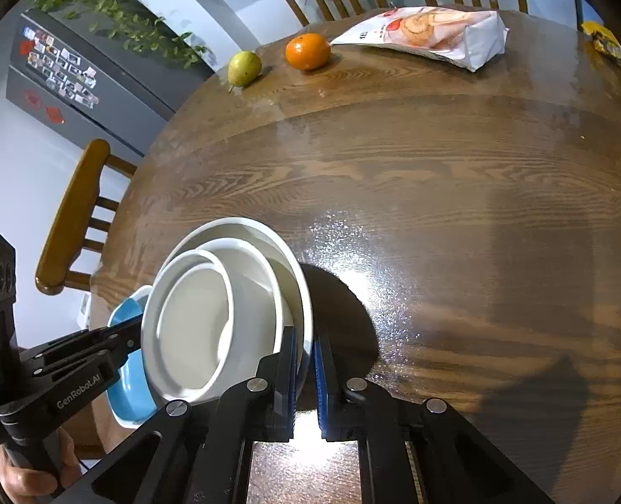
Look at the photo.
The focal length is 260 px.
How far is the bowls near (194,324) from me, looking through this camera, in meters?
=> About 0.157 m
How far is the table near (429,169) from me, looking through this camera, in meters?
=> About 0.172 m
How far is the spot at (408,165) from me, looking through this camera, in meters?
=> About 0.181 m
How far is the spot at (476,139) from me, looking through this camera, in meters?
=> About 0.162 m
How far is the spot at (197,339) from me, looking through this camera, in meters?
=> About 0.156 m
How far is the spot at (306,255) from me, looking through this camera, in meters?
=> About 0.191 m
